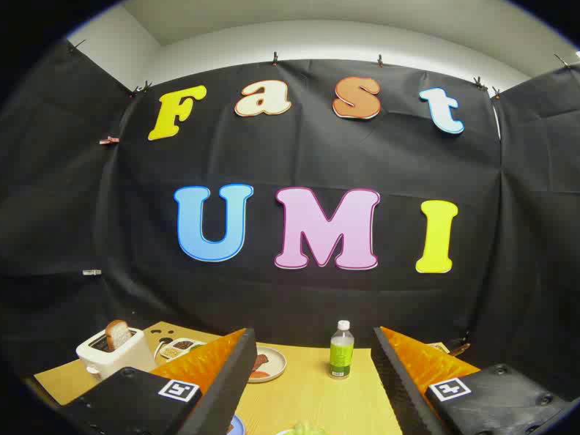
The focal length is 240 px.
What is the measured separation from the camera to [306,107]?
83.9cm

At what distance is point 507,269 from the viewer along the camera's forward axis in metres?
0.601

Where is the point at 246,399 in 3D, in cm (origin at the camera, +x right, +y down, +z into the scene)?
(-13.1, 51.3, 42.6)

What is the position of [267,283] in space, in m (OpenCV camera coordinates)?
(-0.084, 0.268, 0.823)

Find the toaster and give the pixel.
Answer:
(111, 355)

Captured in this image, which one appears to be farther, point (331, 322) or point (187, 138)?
point (187, 138)

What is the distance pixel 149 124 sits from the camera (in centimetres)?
101.1

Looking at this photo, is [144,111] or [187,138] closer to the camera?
[187,138]

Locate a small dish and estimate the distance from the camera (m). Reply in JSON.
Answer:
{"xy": [179, 346], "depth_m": 0.659}

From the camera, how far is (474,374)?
5.1 centimetres

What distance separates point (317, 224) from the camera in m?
0.797

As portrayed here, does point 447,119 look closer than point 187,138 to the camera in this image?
Yes

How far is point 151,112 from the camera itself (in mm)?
1020

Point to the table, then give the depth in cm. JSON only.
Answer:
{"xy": [313, 402], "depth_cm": 41.3}

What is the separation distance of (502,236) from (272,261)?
34.75 inches

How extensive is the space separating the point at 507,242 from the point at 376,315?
0.608m

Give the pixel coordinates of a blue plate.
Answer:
[234, 433]

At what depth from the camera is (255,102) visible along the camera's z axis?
0.894 meters

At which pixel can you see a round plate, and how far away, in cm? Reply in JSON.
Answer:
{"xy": [277, 362], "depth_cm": 61.3}

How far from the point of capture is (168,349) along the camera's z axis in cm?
62.0

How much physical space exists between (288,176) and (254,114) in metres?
0.347

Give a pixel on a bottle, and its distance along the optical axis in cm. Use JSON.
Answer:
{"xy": [341, 349], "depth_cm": 50.6}

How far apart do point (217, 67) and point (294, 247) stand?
1119 millimetres
